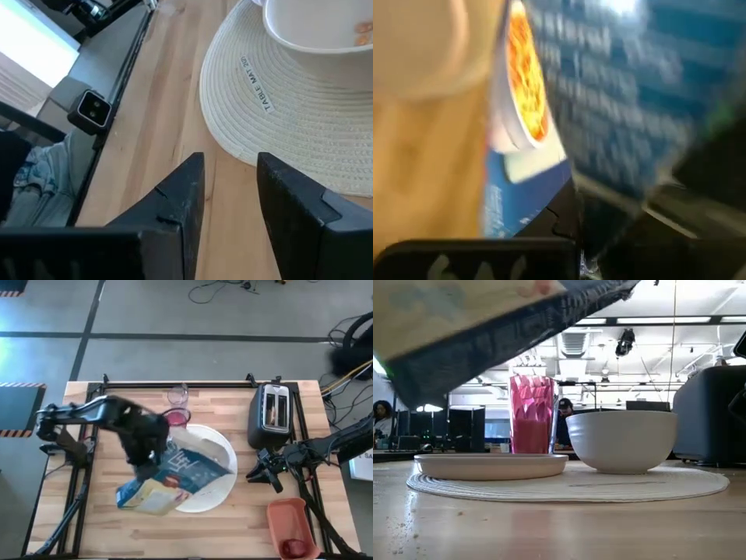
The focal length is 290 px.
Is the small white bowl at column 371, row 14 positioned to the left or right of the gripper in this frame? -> Right.
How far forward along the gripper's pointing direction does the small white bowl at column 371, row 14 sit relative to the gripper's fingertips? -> Around 153 mm.
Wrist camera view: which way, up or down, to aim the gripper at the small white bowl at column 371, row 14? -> Up.
